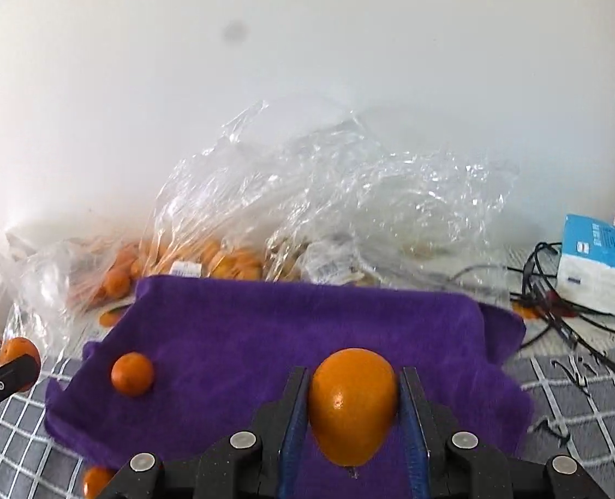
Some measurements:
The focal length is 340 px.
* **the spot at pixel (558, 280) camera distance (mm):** 287
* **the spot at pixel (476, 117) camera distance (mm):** 357
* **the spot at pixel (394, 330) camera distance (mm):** 278
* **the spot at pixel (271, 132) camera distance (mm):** 399
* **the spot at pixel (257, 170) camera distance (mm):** 390
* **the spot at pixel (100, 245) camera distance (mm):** 423
